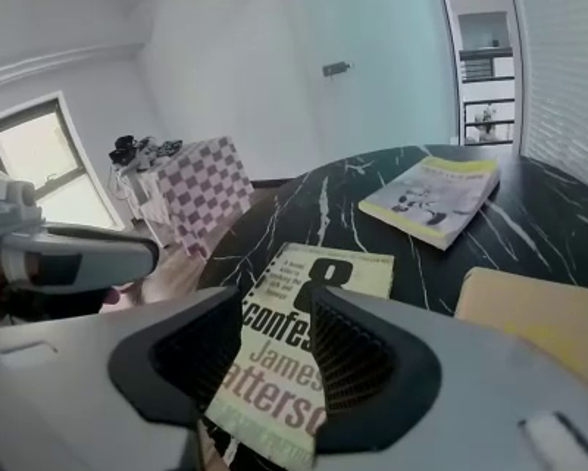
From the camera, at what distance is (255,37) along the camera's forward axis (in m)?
1.326

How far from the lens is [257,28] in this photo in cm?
126.8

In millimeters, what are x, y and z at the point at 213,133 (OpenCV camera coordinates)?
(-871, -1076, 2122)

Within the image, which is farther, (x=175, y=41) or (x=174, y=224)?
(x=175, y=41)

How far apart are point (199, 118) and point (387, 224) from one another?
2.410 meters

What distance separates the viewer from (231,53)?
1.482 meters

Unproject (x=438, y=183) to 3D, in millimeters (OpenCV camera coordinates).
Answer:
(297, -93, 404)

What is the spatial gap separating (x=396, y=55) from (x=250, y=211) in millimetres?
1493

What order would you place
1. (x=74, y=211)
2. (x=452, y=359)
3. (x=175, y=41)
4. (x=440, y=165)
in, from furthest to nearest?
(x=74, y=211) → (x=175, y=41) → (x=440, y=165) → (x=452, y=359)

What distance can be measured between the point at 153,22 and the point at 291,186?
2.766 meters

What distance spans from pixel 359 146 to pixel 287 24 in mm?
1131

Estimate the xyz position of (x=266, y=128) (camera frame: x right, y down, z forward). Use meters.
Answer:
(-0.247, -0.969, 1.859)

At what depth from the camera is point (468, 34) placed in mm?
1059

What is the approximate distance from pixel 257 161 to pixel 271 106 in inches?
23.39

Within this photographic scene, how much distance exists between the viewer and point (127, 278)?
11.6 centimetres

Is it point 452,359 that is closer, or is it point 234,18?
point 452,359

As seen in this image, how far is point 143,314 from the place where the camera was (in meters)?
0.073

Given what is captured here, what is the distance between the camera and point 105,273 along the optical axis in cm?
10.6

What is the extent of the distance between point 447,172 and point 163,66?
285.4 centimetres

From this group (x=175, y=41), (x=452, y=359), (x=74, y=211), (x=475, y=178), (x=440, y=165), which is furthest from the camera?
(x=74, y=211)

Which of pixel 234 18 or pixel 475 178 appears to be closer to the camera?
pixel 475 178

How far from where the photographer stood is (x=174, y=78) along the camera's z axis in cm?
185.0

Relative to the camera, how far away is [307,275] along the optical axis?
30.4 centimetres
